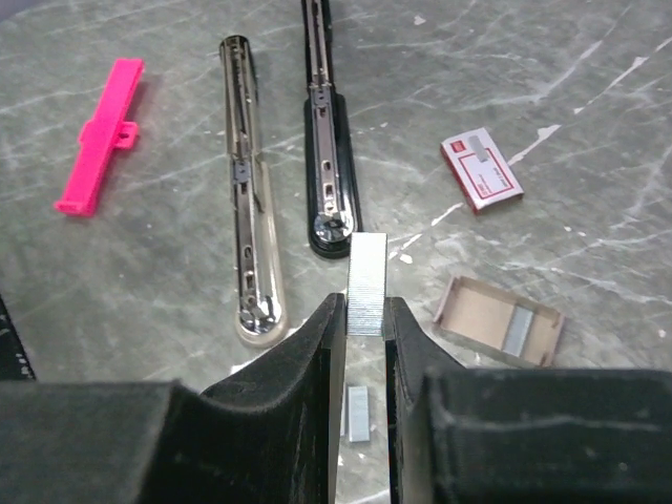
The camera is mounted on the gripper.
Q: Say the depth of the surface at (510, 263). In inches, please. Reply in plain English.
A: The surface at (510, 263) lies at roughly 12.5 inches from the camera.
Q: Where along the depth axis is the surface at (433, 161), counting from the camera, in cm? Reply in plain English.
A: Measured from the camera, the surface at (433, 161) is 36.6 centimeters away.
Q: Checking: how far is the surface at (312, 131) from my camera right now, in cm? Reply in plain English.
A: In camera coordinates, the surface at (312, 131) has a depth of 38.0 centimeters.
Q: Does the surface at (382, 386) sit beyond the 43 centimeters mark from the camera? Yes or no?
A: No.
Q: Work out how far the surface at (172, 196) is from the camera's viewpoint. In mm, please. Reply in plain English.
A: From the viewpoint of this photo, the surface at (172, 196) is 392 millimeters away.
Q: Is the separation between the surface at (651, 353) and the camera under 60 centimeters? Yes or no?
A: Yes.
